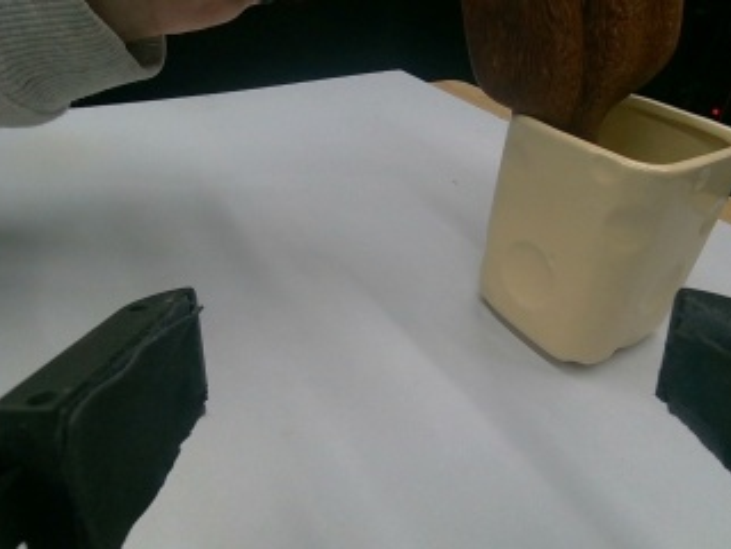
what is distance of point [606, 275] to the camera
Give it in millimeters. 201 millimetres
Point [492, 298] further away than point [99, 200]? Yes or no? no
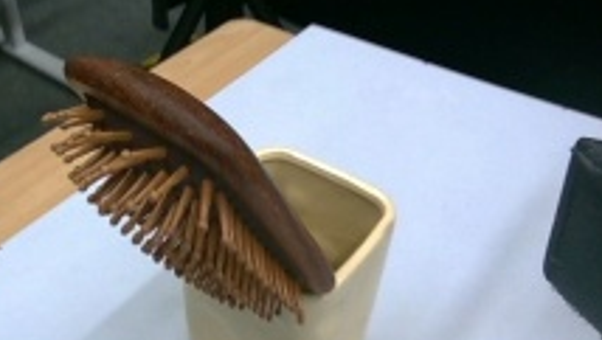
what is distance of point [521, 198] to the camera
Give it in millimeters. 474 millimetres
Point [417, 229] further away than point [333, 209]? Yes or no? yes
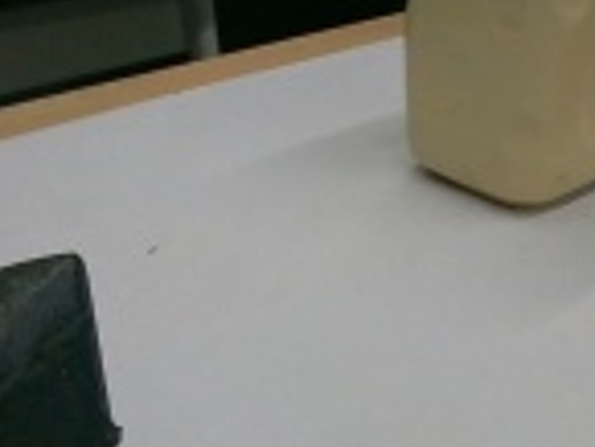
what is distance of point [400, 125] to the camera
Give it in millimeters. 460 millimetres
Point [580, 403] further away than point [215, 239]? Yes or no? no
